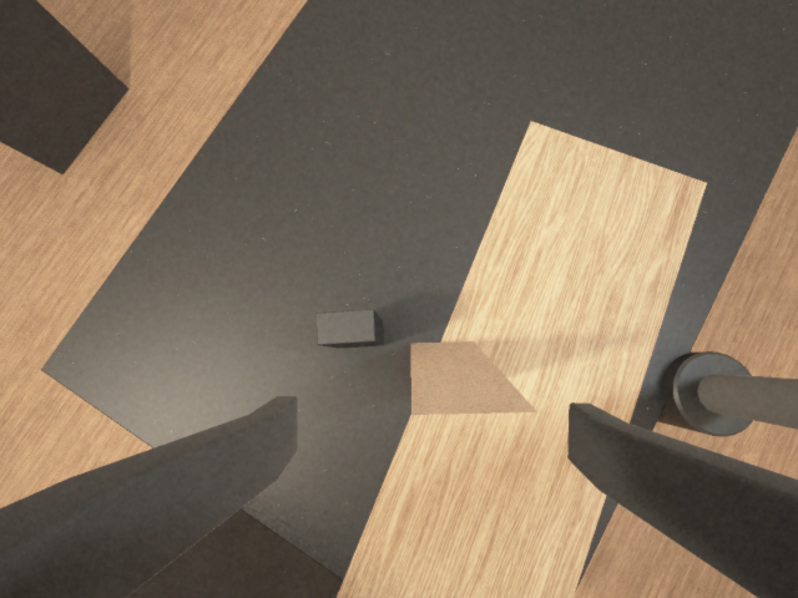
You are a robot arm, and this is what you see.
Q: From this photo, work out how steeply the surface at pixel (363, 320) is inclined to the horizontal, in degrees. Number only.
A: 0
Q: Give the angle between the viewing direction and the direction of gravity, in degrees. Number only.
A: 10
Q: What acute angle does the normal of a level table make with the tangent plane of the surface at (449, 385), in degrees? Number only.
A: 14
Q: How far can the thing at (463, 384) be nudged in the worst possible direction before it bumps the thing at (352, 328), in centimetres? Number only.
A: 3.1
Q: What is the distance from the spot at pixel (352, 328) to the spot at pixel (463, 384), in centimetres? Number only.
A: 11.4
